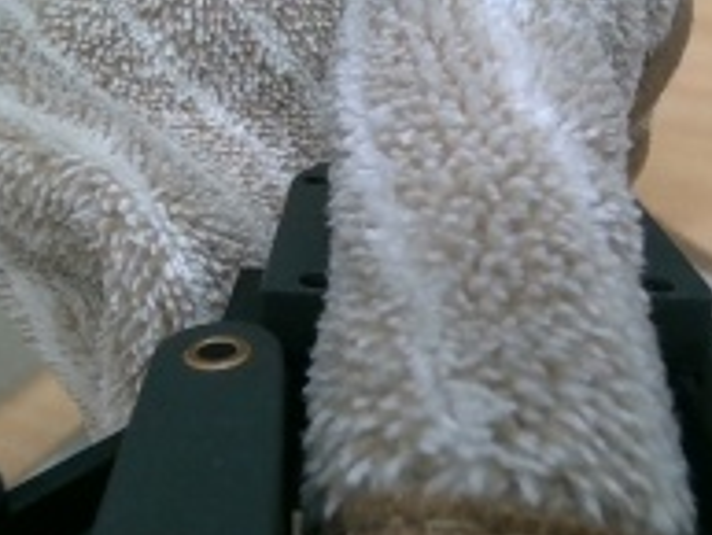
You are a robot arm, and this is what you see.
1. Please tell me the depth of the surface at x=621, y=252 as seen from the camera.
3.0 inches
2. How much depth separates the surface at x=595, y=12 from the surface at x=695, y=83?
5.7 inches
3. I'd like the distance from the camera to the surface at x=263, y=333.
3.1 inches
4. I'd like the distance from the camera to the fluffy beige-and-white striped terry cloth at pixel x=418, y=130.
3.2 inches
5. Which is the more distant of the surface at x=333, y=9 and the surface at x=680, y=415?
the surface at x=333, y=9
